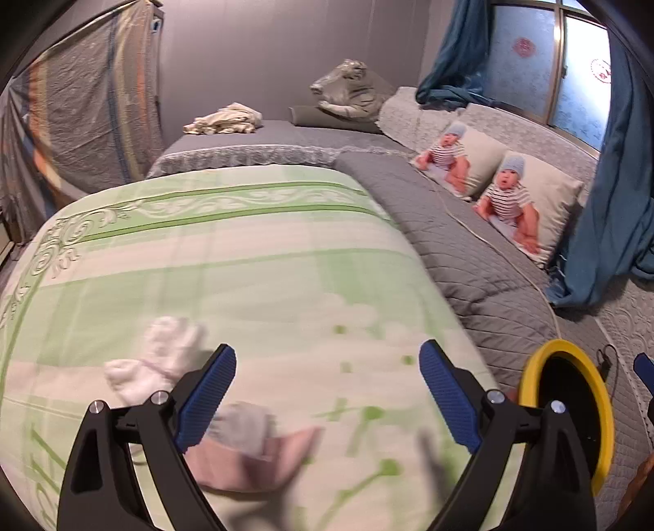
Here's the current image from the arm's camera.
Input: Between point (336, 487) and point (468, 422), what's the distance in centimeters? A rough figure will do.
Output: approx. 11 cm
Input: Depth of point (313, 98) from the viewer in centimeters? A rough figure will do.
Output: approx. 169 cm
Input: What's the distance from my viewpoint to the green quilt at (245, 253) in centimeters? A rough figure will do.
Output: approx. 28 cm
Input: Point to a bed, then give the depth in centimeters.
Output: (470, 253), 59 cm
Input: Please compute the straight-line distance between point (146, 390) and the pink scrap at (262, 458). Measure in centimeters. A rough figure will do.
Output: approx. 9 cm
